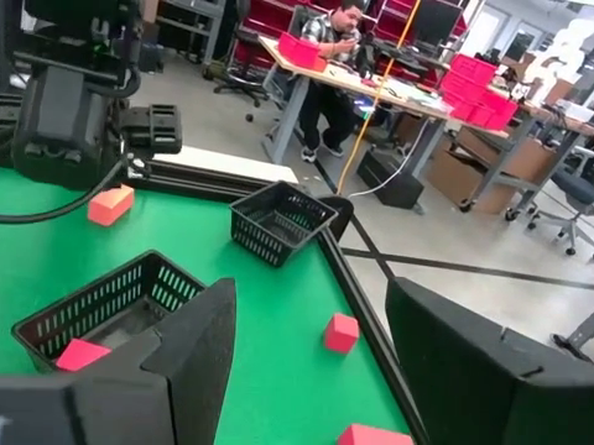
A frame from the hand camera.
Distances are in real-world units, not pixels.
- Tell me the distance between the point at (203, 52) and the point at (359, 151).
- approximately 2.11 meters
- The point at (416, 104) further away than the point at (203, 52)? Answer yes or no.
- no
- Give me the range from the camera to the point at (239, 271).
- approximately 0.52 meters
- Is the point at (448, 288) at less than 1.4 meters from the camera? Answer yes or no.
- no
